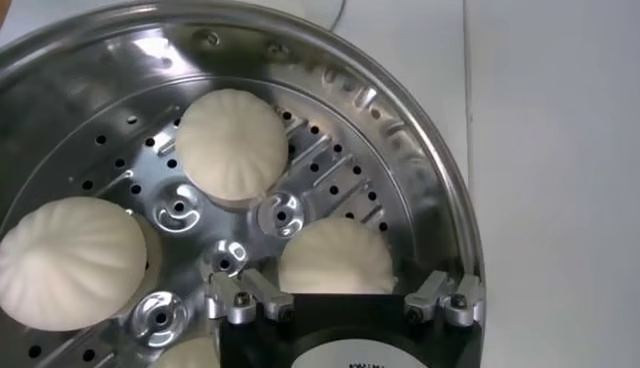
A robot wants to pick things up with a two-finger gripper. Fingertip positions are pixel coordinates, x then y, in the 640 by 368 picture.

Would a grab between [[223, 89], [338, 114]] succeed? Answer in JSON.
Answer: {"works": false, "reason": "slips"}

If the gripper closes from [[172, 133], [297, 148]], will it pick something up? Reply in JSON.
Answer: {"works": true}

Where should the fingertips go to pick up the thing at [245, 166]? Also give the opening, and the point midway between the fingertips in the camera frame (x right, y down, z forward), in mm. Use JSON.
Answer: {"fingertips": [[169, 147], [296, 150]], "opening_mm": 88, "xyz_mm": [-64, -26, 232]}

